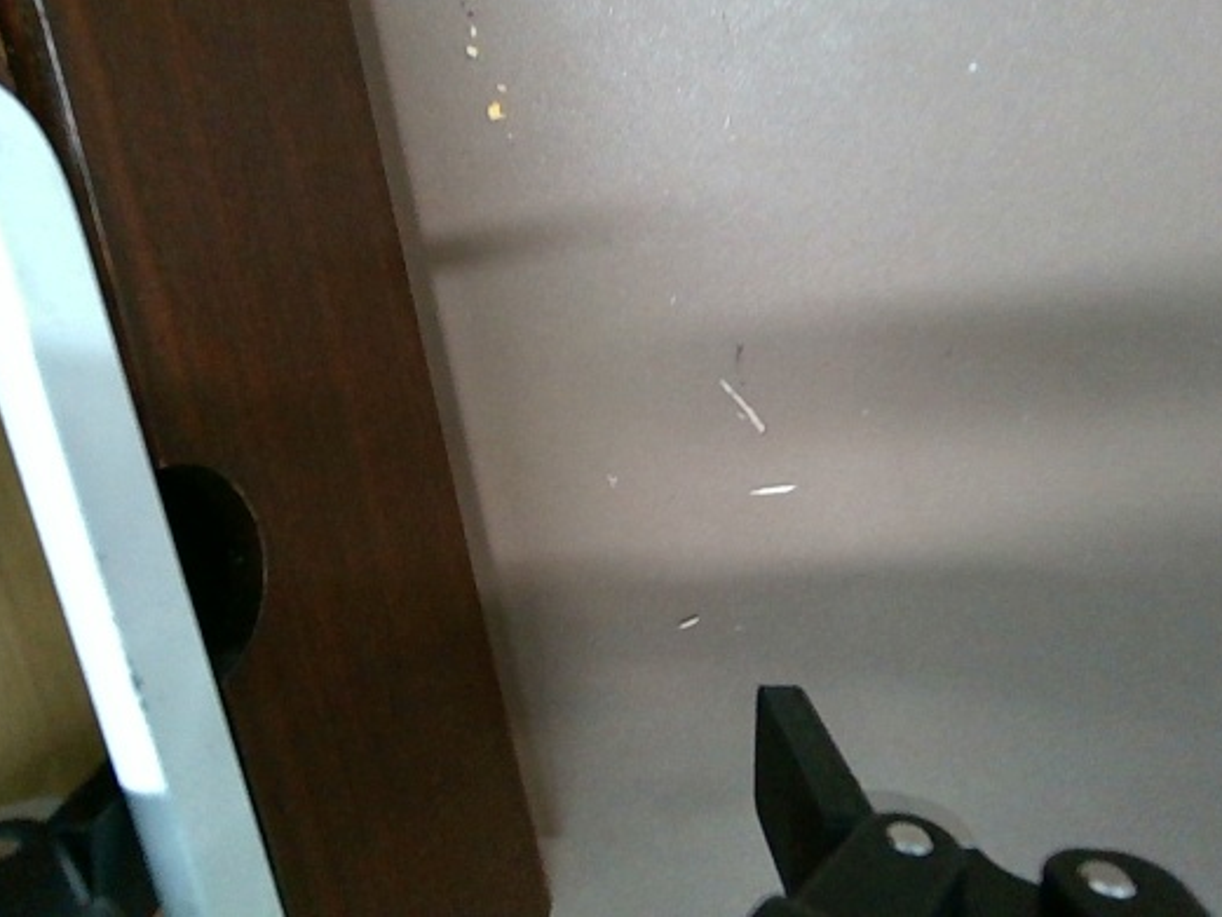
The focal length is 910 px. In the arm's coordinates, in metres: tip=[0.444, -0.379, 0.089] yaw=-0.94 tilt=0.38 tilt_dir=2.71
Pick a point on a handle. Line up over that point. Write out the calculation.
Handle: pixel (48, 451)
Spot straight below the gripper: (623, 500)
Error right in the picture ~ -0.028 m
Error up in the picture ~ 0.068 m
Picture right, in the arm's axes = (cos(yaw), sin(yaw)) = (cos(-0.94), sin(-0.94)) = (0.590, -0.808)
Picture up, in the arm's axes = (-sin(yaw), cos(yaw)) = (0.808, 0.590)
Move = error right * picture right + error up * picture up = -0.028 * (0.590, -0.808) + 0.068 * (0.808, 0.590) = (0.038, 0.063) m
New position = tip + move = (0.444, -0.379) + (0.038, 0.063) = (0.482, -0.316) m
Distance to move = sqrt(0.038**2 + 0.063**2) = 0.074 m
Lined up already (within 0.02 m)? 0.074 >= 0.02, so no
